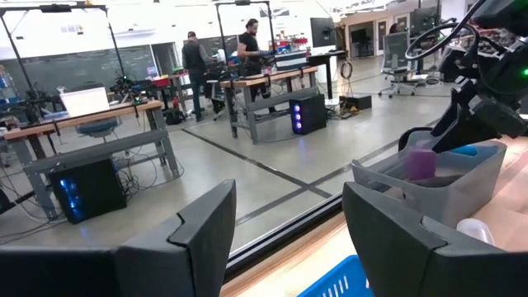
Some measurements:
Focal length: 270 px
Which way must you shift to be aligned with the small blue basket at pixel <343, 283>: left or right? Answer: Right.
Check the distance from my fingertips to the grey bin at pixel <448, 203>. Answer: 286 millimetres.
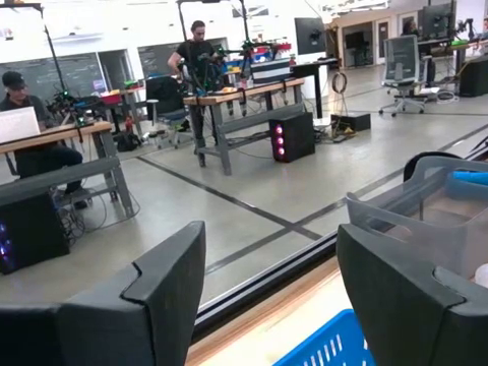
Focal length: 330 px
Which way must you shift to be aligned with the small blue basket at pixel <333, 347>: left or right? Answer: Right.
